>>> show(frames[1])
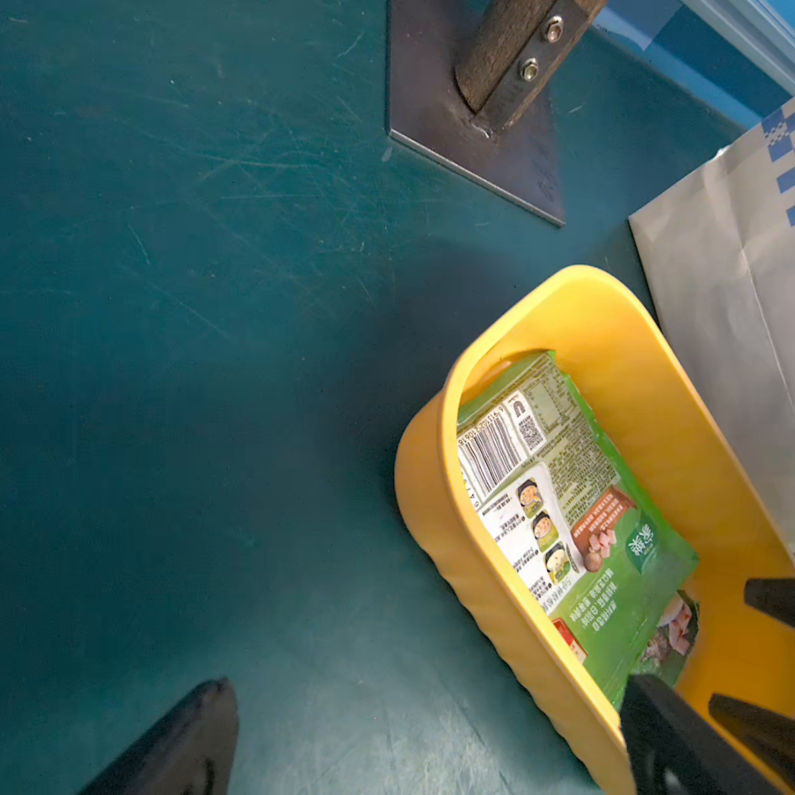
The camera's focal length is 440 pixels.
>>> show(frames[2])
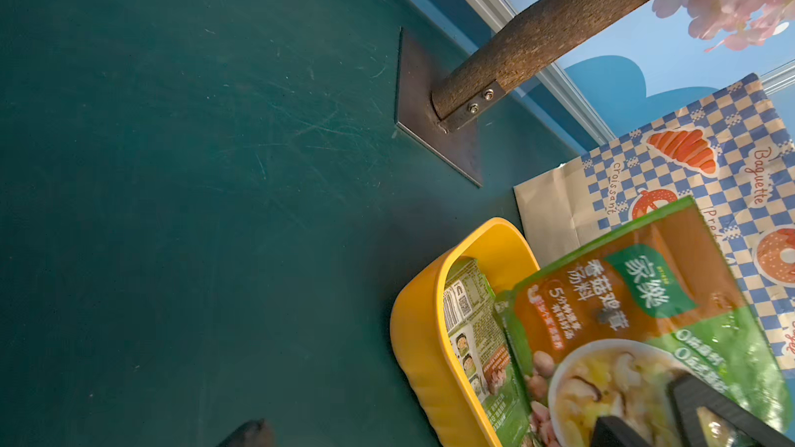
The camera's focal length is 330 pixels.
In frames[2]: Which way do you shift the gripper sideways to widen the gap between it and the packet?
left
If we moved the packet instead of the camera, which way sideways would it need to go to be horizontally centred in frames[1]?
left
